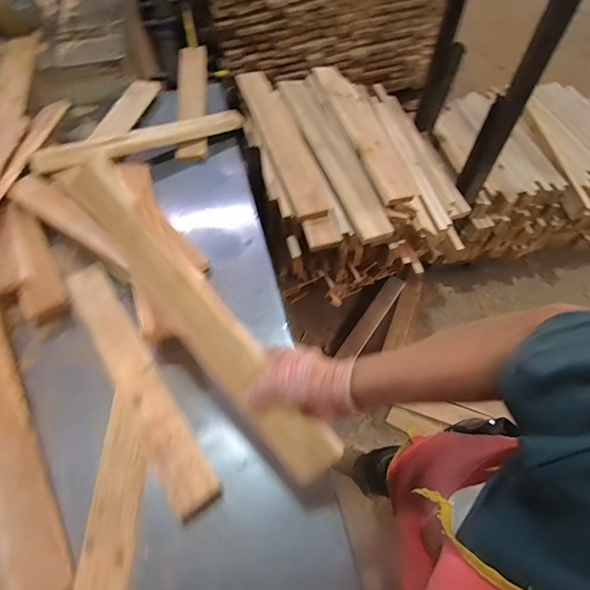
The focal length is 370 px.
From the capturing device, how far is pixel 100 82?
1070 mm

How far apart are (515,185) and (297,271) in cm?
82.0

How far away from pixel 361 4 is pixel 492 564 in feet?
6.989

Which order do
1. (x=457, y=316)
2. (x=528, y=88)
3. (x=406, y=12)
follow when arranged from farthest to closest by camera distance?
(x=406, y=12)
(x=457, y=316)
(x=528, y=88)

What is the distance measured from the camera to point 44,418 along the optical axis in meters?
0.605

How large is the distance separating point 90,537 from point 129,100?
1.050 metres

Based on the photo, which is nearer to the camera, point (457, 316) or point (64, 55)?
point (64, 55)

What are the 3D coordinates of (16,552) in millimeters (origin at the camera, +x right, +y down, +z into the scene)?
(-363, 336, 480)

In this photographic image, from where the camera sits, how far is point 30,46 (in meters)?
1.006

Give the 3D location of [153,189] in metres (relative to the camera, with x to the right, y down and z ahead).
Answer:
(-0.326, -0.243, 0.850)

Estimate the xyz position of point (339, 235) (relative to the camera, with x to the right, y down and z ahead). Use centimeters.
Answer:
(9.8, -13.1, 81.0)

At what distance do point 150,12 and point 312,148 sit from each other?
3.737 ft

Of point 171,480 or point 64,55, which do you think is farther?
point 64,55

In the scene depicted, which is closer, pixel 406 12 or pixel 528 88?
pixel 528 88

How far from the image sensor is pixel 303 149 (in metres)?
0.929

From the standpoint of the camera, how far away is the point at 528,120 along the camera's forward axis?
1380mm

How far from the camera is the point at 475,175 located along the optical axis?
45.67 inches

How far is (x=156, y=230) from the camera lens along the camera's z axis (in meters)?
0.489

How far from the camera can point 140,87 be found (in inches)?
41.67

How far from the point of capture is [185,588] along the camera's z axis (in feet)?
1.695

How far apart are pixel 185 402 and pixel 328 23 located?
1872 mm

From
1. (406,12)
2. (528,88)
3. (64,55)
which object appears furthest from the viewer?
(406,12)

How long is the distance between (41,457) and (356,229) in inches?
27.63
